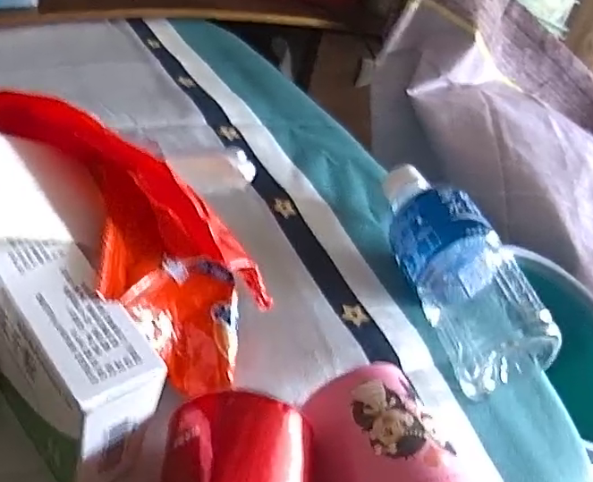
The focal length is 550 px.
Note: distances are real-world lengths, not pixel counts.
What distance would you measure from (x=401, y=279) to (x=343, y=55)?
47.5 cm

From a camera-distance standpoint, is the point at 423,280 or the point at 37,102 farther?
the point at 423,280

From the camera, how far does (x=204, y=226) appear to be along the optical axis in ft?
0.663

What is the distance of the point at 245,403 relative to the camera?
0.188m

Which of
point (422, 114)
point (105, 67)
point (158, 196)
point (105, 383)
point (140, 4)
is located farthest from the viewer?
point (422, 114)

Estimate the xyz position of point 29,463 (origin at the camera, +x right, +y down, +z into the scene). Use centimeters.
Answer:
(-10.6, 8.9, 18.9)

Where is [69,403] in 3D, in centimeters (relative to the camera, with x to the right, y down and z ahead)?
(-6.8, 4.8, 14.9)

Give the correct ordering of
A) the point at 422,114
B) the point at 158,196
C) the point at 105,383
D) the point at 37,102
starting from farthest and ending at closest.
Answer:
1. the point at 422,114
2. the point at 37,102
3. the point at 158,196
4. the point at 105,383

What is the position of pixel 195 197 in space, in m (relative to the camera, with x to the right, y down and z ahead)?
(-0.039, -0.018, 0.216)

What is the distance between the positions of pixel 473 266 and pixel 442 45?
0.473 metres

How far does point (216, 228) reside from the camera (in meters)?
0.213

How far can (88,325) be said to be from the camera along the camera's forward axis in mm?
167

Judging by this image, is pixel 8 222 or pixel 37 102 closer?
pixel 8 222

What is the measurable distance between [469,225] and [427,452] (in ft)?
0.537

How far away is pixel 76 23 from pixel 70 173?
0.373 metres

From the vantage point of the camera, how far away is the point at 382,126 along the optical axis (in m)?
0.739

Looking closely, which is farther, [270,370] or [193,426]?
[270,370]

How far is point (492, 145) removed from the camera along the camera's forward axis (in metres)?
0.658

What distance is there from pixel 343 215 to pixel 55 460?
10.32 inches

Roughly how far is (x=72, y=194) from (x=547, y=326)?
254 millimetres

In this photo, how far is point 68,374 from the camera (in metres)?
0.150

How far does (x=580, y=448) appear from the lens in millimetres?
311

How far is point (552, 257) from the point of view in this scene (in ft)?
1.952
